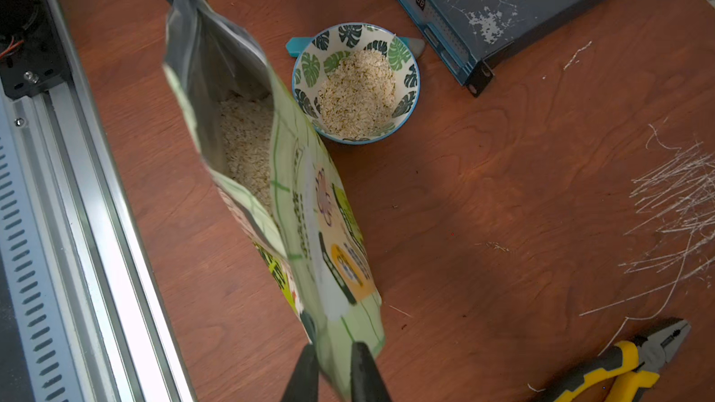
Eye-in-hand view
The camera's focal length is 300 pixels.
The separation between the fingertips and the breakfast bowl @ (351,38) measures 30.6 centimeters.
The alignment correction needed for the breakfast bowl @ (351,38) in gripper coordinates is 1.1 centimeters to the right and 7.9 centimeters up.
